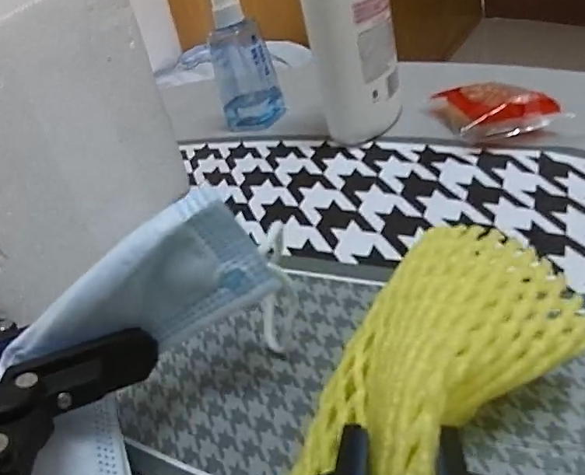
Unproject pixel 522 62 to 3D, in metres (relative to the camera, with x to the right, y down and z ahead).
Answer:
(1.242, -1.057, 2.383)

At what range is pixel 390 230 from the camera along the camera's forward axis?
0.235 metres

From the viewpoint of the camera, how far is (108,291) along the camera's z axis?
0.137m

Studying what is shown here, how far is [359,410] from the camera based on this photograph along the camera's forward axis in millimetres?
119

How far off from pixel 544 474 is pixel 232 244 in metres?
0.121

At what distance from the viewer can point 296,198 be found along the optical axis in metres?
0.282

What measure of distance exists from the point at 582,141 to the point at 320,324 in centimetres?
20.8

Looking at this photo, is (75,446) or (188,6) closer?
(75,446)

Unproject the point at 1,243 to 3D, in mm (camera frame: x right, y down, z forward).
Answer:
(-132, -3, 186)

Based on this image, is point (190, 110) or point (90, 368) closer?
point (90, 368)

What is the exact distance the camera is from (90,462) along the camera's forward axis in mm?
133

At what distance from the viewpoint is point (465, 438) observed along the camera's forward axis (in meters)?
0.139

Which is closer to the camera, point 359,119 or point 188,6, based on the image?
point 359,119

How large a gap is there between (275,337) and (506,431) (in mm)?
99

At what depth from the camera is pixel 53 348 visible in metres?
0.139

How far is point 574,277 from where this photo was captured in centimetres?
17.8

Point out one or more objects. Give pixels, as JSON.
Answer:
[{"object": "yellow foam fruit net", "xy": [444, 323]}]

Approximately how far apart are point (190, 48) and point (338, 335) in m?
1.678
